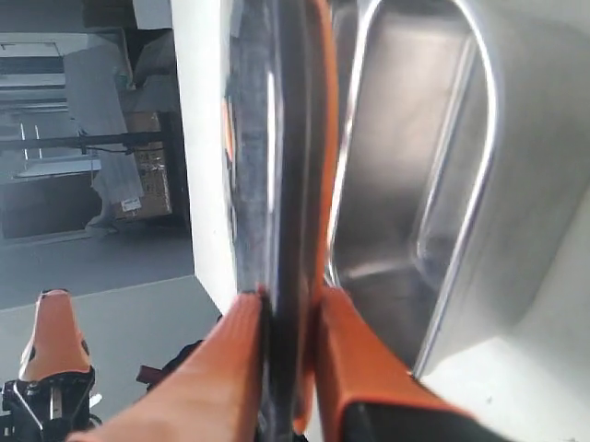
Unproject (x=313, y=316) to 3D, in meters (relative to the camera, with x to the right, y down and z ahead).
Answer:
(0.004, 0.025, 0.099)

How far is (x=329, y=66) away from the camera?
83 millimetres

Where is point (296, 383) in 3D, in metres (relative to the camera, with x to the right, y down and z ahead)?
(0.001, 0.040, 0.102)

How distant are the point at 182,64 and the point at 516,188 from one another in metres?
0.807

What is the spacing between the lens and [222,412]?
6.6 centimetres

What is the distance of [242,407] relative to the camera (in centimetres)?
6.8

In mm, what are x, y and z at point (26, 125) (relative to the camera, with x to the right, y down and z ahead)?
(-1549, -447, 2655)

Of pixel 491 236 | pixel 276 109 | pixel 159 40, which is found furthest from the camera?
pixel 159 40

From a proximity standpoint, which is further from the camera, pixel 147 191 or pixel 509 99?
pixel 147 191

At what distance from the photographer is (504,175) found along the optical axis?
131 mm

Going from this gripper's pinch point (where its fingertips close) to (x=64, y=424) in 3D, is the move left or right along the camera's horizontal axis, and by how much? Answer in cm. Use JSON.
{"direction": "left", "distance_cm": 18.4}

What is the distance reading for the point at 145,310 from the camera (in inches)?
61.05

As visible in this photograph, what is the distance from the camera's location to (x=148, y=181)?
2102 millimetres

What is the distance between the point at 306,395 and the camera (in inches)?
4.13

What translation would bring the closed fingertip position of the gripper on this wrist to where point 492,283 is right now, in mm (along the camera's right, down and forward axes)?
(70, -4, 39)

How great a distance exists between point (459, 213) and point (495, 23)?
10.6 centimetres

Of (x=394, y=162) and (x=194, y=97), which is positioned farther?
(x=194, y=97)

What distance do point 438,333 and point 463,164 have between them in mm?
84

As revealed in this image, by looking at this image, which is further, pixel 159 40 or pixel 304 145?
pixel 159 40

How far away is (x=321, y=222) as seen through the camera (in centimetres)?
9.2

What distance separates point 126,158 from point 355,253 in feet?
6.456

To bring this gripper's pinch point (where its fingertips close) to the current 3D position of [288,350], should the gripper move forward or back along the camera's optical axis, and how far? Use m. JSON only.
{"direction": "back", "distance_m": 0.021}

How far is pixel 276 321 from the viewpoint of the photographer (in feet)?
0.322

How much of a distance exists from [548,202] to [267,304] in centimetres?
10.9

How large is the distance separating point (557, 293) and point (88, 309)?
163.5 cm

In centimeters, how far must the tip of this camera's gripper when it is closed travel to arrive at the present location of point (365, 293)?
12.0

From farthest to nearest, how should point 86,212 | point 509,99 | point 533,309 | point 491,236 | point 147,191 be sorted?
point 86,212
point 147,191
point 533,309
point 491,236
point 509,99
